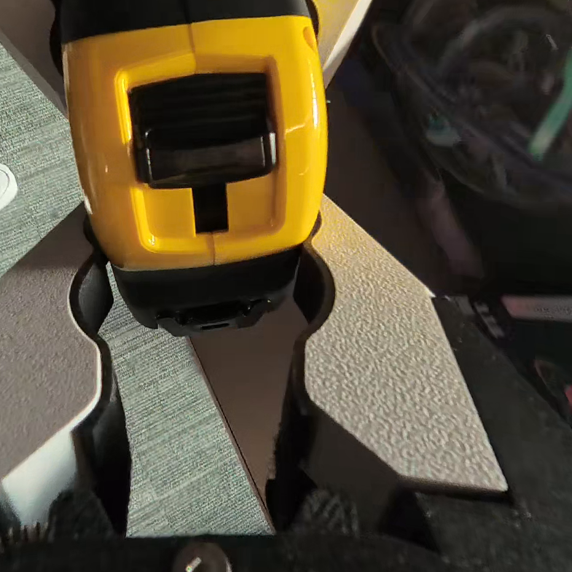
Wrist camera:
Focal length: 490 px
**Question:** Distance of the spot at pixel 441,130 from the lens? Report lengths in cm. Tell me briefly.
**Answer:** Roughly 22.9 cm.

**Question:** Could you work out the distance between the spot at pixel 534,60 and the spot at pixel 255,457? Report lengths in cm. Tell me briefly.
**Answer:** 20.6 cm

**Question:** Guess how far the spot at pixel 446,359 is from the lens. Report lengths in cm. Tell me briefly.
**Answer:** Estimated at 8.7 cm.

